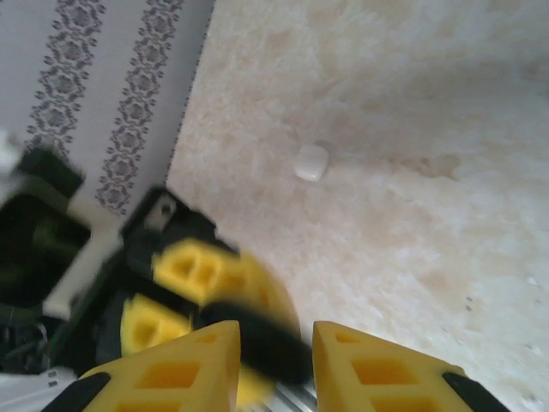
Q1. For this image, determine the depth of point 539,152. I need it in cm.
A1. 28.7cm

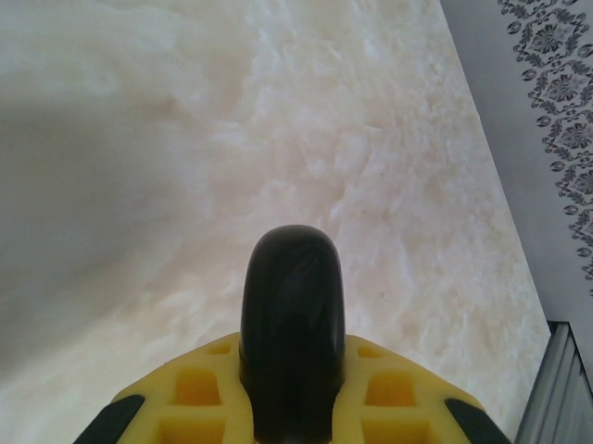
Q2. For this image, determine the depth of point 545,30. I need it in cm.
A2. 41.6cm

